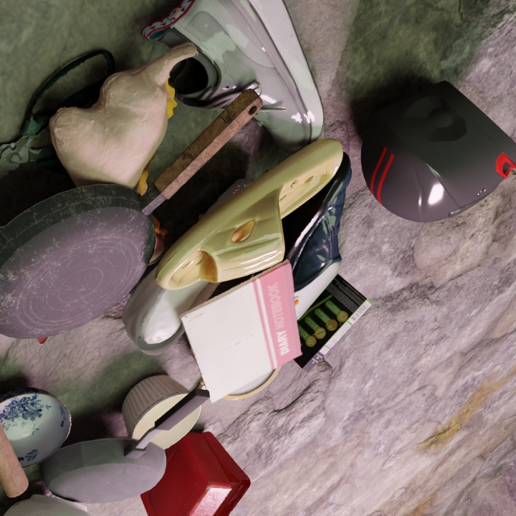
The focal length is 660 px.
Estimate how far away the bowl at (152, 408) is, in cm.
95.5
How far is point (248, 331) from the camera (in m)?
0.855
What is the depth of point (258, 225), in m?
0.681
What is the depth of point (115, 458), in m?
0.852
